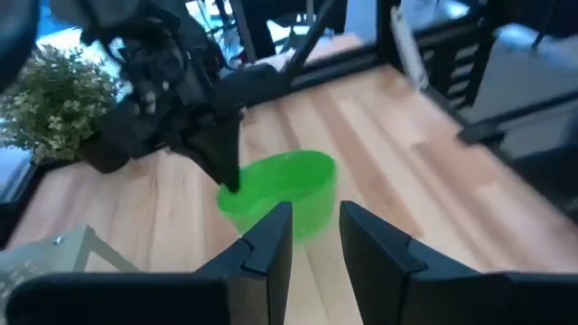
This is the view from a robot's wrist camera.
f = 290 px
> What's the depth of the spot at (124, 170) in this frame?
53.1cm
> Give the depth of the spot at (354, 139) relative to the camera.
46.3cm
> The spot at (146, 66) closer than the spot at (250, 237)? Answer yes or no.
no
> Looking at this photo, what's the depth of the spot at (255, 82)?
26.5cm
